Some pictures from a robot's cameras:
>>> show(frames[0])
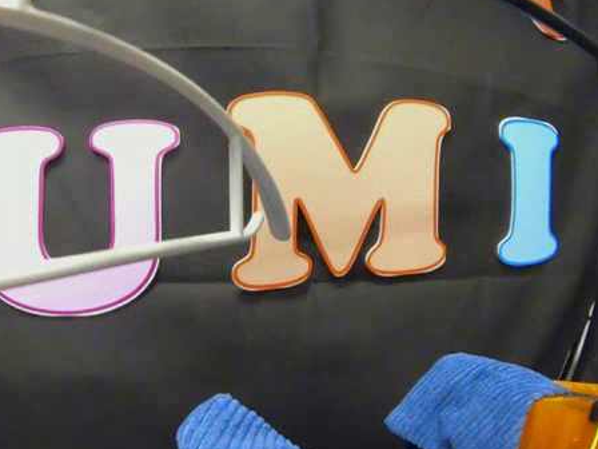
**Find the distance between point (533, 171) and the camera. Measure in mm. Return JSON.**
{"value_mm": 649}

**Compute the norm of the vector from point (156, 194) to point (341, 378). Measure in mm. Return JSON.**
{"value_mm": 407}

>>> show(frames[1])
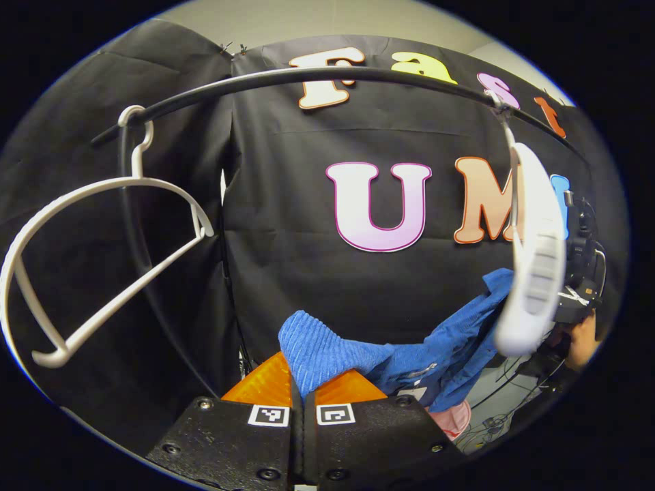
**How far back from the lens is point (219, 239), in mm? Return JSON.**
{"value_mm": 624}

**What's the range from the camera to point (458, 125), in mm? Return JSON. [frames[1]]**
{"value_mm": 478}

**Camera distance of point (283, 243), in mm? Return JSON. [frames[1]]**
{"value_mm": 655}

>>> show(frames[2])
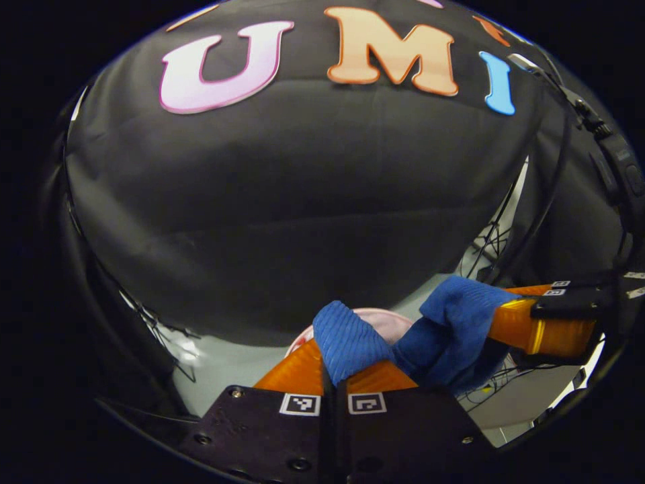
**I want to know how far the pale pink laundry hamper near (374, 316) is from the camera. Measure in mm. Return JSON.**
{"value_mm": 459}

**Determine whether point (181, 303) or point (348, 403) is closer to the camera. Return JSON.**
{"value": "point (348, 403)"}

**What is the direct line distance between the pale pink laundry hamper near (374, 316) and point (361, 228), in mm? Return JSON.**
{"value_mm": 243}

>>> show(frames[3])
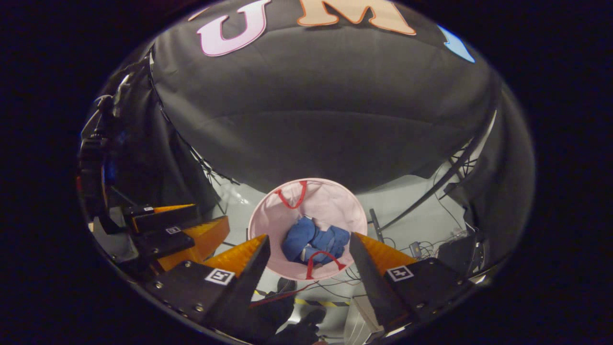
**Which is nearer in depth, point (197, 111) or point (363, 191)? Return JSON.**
{"value": "point (197, 111)"}

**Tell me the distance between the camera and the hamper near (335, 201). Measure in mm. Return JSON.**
{"value_mm": 622}

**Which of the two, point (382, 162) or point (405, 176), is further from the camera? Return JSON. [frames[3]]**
{"value": "point (405, 176)"}

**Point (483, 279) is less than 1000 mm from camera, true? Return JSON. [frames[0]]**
{"value": true}

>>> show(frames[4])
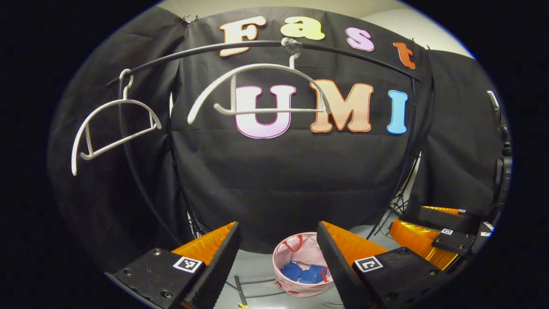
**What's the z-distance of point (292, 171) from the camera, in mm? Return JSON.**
{"value_mm": 761}

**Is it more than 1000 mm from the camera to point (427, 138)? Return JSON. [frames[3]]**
{"value": false}

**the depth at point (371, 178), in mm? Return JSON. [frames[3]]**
{"value_mm": 798}

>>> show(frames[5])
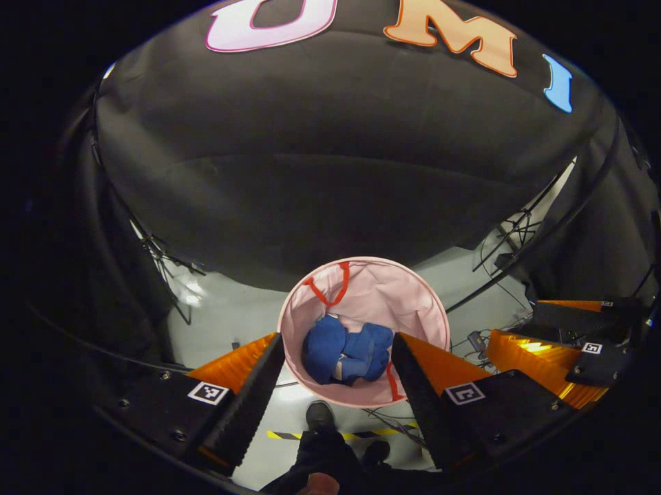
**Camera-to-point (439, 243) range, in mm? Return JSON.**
{"value_mm": 677}

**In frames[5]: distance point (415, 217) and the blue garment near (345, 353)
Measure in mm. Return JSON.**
{"value_mm": 517}

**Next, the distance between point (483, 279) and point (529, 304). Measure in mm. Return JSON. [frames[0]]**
{"value_mm": 113}

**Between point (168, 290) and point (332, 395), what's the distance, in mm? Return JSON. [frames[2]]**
{"value_mm": 651}

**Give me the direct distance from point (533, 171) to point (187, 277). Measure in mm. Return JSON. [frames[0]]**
{"value_mm": 589}

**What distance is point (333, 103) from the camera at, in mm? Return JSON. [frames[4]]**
{"value_mm": 660}

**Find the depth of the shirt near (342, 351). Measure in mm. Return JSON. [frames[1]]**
{"value_mm": 119}

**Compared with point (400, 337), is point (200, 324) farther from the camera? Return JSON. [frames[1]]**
{"value": false}

